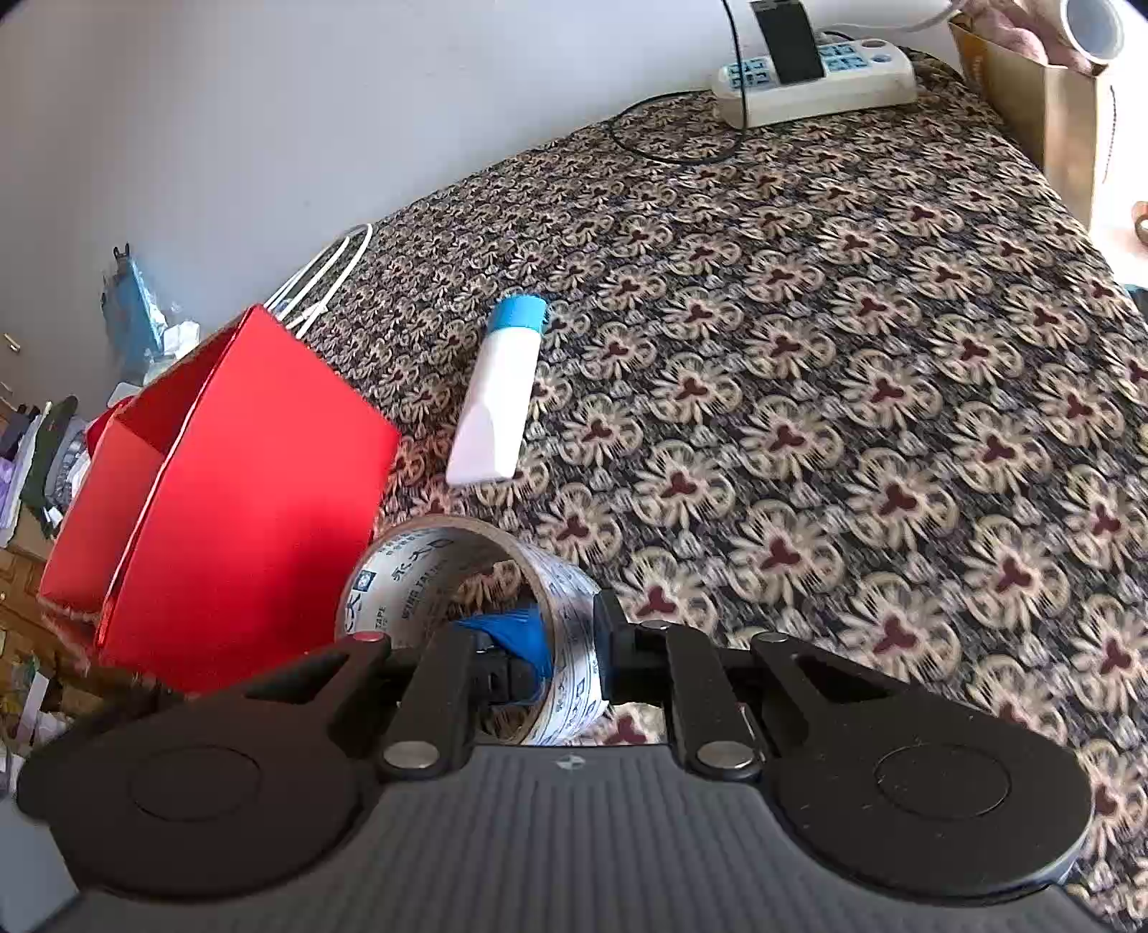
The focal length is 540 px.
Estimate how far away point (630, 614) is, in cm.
19.6
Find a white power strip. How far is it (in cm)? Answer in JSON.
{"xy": [822, 87], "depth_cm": 28.5}
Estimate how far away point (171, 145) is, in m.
0.488
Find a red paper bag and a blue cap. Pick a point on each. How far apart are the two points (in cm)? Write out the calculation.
Red paper bag: pixel (216, 489), depth: about 20.3 cm
Blue cap: pixel (518, 313), depth: about 29.7 cm
Difference across the image: about 16.2 cm
Depth difference = 29.7 - 20.3 = 9.4 cm
Straight-line distance = sqrt(difference across the image^2 + depth difference^2) = sqrt(16.2^2 + 9.4^2) = 18.7 cm
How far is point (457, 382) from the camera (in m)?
0.326
